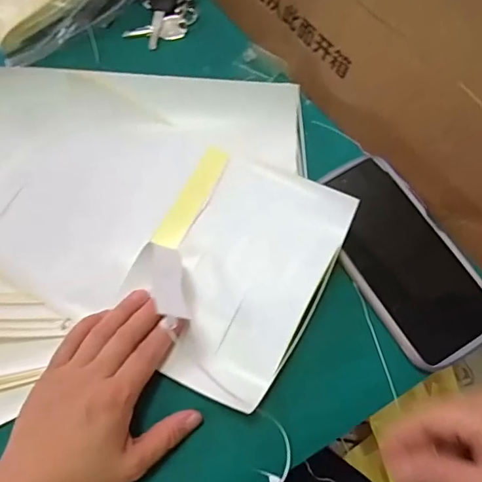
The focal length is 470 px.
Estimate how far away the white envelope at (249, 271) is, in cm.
35.4
